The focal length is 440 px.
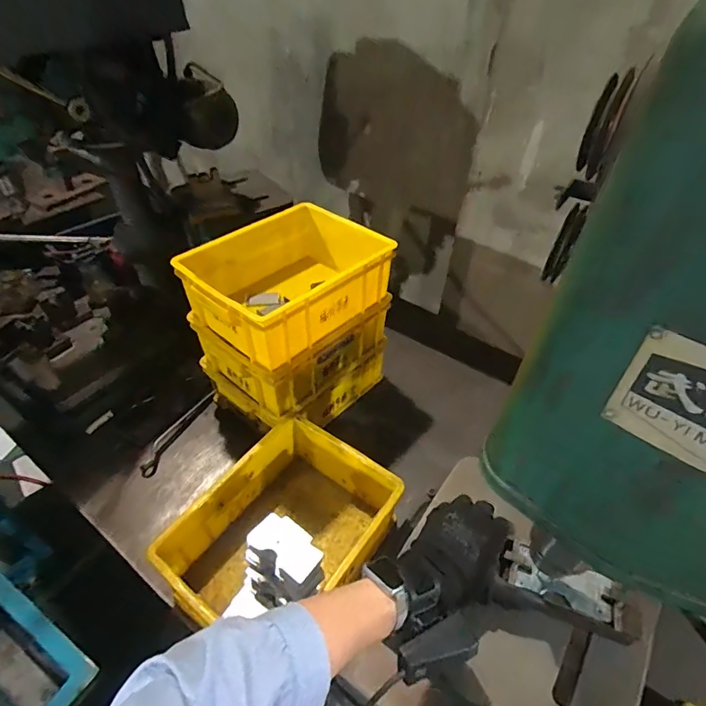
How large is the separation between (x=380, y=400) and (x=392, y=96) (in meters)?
0.823

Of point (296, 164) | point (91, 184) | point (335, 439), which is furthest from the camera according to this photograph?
point (91, 184)

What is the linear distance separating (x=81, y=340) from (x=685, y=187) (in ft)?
3.909

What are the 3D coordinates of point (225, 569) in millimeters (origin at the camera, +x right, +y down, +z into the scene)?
(-216, 367, 754)

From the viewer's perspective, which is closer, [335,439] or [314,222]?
[335,439]

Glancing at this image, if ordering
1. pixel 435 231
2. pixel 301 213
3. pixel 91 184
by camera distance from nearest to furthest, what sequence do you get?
pixel 301 213 → pixel 435 231 → pixel 91 184

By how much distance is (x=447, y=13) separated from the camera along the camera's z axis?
3.580 ft

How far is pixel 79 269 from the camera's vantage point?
107.5 cm

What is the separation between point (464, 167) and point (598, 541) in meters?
1.086

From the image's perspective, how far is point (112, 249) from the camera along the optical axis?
1.131 meters

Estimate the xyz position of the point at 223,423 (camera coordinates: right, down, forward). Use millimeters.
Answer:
(-295, 160, 1009)

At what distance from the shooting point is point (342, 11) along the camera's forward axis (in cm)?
120.8

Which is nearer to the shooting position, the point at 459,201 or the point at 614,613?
the point at 614,613

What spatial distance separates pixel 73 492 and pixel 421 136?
54.93 inches

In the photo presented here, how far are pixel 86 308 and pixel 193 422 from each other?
417mm

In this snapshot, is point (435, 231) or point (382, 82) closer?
point (382, 82)

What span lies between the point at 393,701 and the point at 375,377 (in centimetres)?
60.0

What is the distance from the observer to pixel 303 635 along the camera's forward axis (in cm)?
34.7

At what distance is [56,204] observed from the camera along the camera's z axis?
67.26 inches

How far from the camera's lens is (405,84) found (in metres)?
1.151

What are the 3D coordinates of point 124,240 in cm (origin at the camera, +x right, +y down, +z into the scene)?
(-57.5, -28.4, 111.7)

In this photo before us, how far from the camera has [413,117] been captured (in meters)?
1.196

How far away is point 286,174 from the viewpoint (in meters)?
1.600
